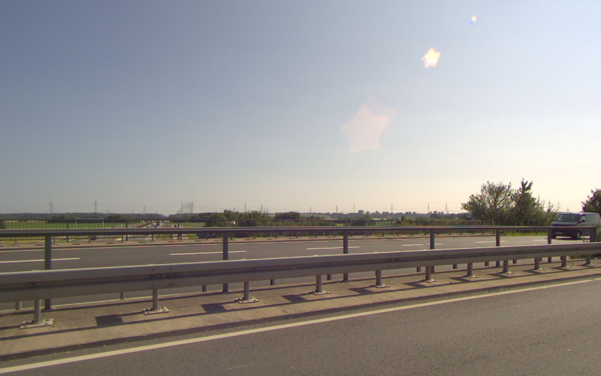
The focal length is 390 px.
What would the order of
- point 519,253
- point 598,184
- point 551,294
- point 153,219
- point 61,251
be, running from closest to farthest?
1. point 551,294
2. point 519,253
3. point 61,251
4. point 153,219
5. point 598,184

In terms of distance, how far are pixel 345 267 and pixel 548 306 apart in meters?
3.29

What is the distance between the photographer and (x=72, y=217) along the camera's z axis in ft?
59.6

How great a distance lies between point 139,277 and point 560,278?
8.72m

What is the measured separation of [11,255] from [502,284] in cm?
1478

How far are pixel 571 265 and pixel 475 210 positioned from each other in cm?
3127

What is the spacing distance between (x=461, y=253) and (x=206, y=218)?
619 inches

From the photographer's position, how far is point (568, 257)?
11.8 metres

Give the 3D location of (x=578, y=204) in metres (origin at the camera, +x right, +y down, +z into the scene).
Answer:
(37.43, 2.19, 51.97)

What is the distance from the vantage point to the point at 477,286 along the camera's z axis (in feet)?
24.2

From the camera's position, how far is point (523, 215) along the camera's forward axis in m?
40.8

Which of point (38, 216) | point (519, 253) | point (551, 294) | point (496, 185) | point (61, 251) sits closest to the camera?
point (551, 294)

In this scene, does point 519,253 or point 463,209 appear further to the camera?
point 463,209

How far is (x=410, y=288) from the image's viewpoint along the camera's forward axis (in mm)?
6908

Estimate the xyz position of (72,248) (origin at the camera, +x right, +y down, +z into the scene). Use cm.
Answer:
(-882, 226, 1528)

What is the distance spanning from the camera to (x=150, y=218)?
19.9 m

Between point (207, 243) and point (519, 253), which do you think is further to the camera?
point (207, 243)

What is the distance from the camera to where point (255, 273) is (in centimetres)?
568

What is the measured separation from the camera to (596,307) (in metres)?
6.02

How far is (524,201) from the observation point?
39723 mm

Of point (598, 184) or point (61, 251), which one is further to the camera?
point (598, 184)

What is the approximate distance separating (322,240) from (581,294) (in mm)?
14048

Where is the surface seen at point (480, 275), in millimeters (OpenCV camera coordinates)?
(3963, 1833, 8427)
